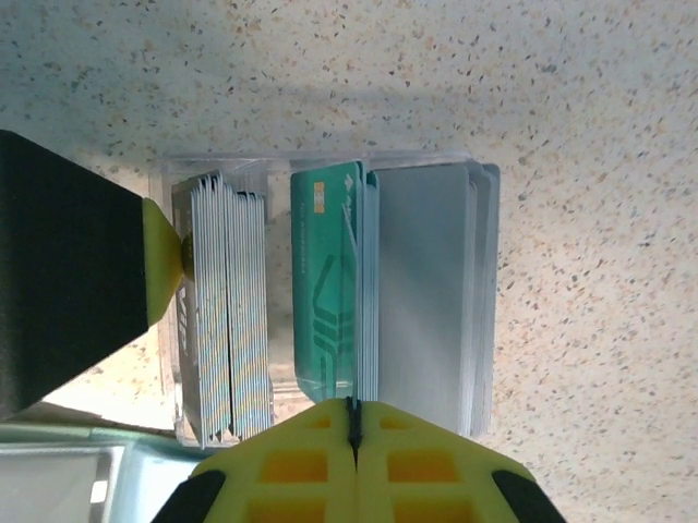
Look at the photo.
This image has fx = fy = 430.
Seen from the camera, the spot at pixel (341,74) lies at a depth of 187 mm.
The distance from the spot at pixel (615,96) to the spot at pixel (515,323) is 121 mm.
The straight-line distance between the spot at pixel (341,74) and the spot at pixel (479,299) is 119 mm.
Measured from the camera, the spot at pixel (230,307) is 136 mm away.
